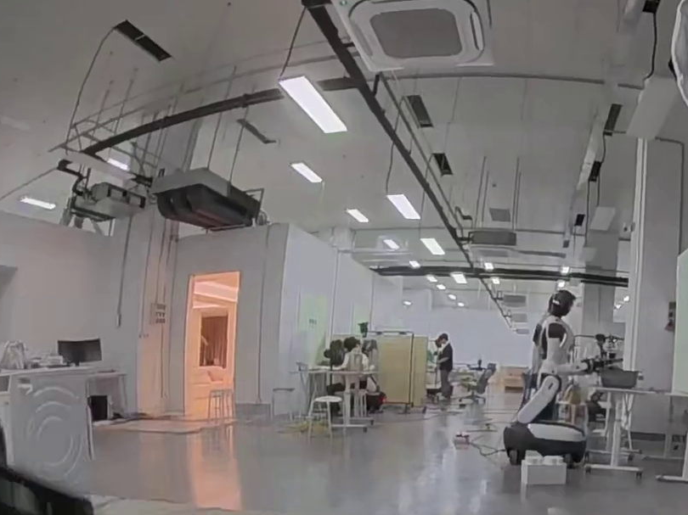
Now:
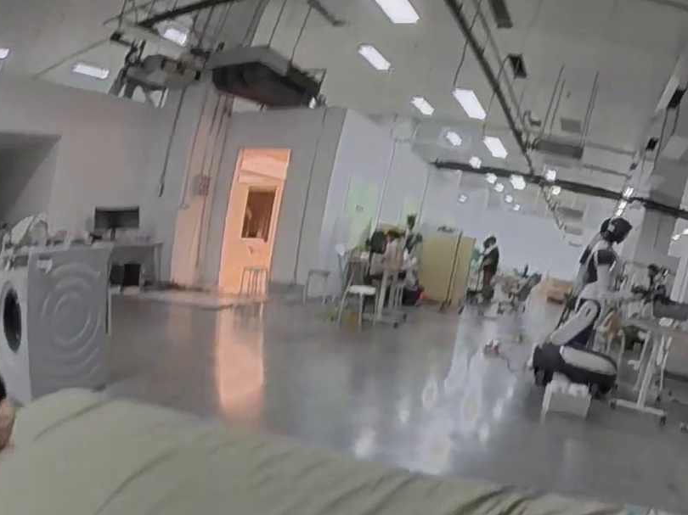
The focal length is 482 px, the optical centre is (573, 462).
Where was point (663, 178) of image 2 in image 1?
[596, 250]
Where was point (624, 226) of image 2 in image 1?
[568, 297]
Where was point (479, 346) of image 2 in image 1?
[448, 439]
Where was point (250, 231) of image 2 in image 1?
[207, 359]
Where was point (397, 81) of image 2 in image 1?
[331, 194]
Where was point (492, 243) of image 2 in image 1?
[444, 341]
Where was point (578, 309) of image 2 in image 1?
[539, 385]
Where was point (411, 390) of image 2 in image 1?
[388, 492]
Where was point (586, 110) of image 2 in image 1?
[513, 197]
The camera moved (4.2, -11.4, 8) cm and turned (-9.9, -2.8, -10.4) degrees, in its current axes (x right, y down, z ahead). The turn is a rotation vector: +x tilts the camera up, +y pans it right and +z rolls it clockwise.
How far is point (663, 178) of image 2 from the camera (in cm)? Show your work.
Same point in image 1: (596, 250)
Lens distortion: too large to triangulate
Depth ≈ 627.6 cm
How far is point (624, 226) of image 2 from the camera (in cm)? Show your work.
Same point in image 1: (568, 297)
Lens distortion: too large to triangulate
Depth ≈ 370.4 cm
